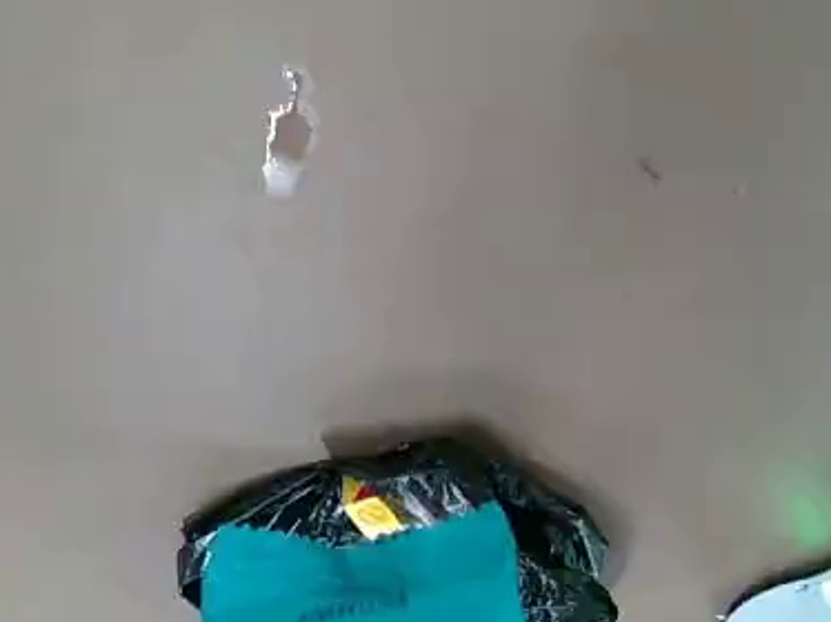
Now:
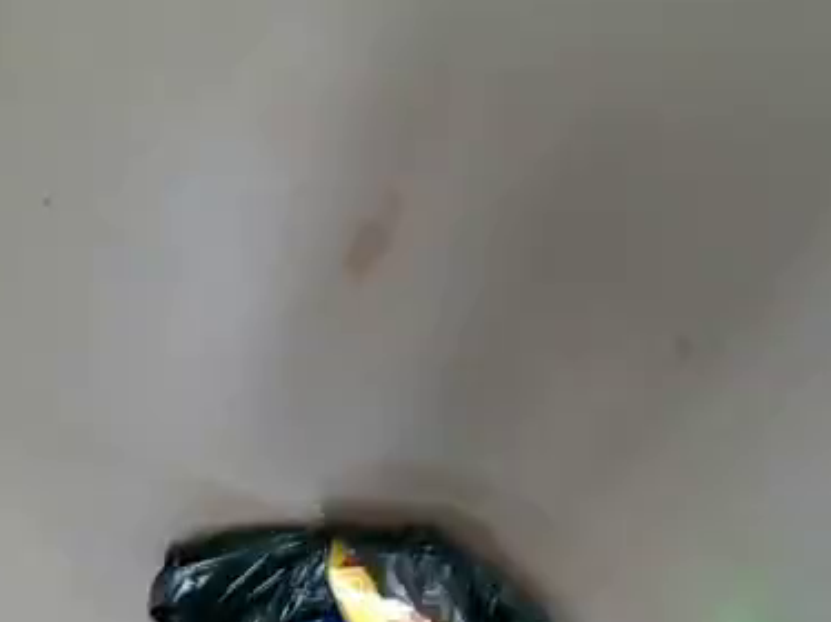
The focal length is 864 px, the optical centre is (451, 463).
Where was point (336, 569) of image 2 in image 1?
[352, 505]
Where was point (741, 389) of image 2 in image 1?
[726, 209]
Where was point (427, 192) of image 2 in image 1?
[336, 65]
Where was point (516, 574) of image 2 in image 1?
[540, 471]
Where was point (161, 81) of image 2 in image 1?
[27, 9]
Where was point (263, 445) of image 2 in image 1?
[246, 391]
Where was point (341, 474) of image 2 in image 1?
[333, 404]
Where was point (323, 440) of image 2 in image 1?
[305, 372]
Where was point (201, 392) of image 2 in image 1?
[168, 348]
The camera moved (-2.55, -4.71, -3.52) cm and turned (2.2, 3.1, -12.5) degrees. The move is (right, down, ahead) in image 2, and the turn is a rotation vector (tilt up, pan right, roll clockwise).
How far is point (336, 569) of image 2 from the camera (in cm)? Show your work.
Match in image 1: (352, 505)
Lens distortion: small
With the camera's turn undone = (352, 505) rotated by (-2.2, -3.1, 12.5) degrees = (294, 511)
Shift in y = 511 − 569 = -58 px
Pixels from centre = 511 − 463 = 48 px
Depth = (focal length × move down − pixels from centre × move ahead) ÷ shift = (864 × (-4.71) − 48 × (-3.52)) ÷ (-58) = (-4069.44 − (-168.96)) ÷ (-58) = -3900.48 ÷ (-58) = 67.2 cm
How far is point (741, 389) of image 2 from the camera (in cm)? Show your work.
Match in image 1: (726, 209)
Lens distortion: small
With the camera's turn undone = (726, 209) rotated by (-2.2, -3.1, 12.5) degrees = (717, 307)
Shift in y = 307 − 389 = -82 px
Pixels from centre = 307 − 463 = -156 px
Depth = (focal length × move down − pixels from centre × move ahead) ÷ shift = (864 × (-4.71) − (-156) × (-3.52)) ÷ (-82) = (-4069.44 − 549.12) ÷ (-82) = -4618.56 ÷ (-82) = 56.3 cm
